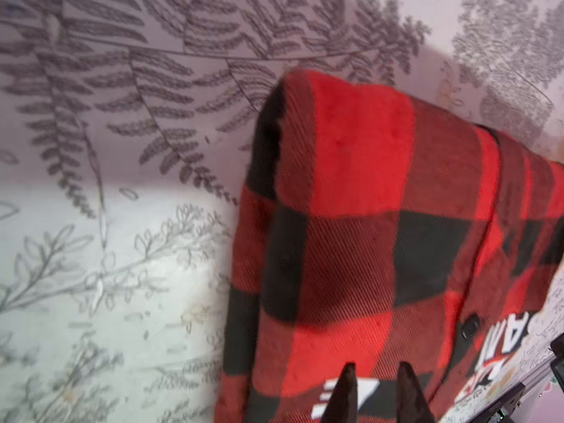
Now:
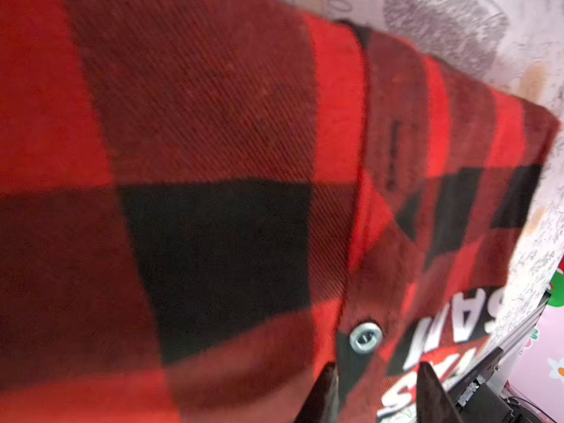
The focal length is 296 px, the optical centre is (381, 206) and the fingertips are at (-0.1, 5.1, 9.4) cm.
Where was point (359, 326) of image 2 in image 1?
[469, 317]
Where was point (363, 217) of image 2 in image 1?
[488, 242]
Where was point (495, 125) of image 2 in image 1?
[553, 187]
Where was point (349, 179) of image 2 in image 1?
[487, 218]
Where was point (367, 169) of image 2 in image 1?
[496, 212]
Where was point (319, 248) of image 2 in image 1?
[462, 258]
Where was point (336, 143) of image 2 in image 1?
[485, 197]
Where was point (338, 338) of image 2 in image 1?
[458, 323]
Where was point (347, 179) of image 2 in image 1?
[486, 218]
